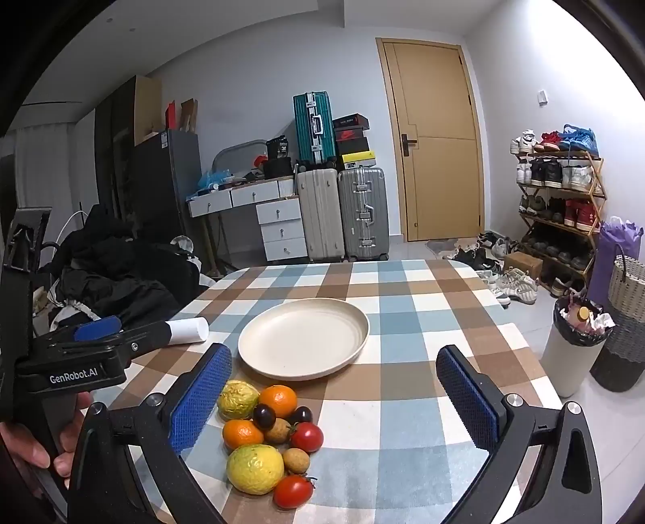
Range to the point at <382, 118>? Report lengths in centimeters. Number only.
233.4
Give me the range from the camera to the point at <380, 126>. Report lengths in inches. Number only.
93.5
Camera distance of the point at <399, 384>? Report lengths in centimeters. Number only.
29.5
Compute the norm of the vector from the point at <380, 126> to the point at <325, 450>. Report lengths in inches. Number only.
114.8
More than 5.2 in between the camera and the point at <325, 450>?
yep
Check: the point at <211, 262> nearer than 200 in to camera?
yep
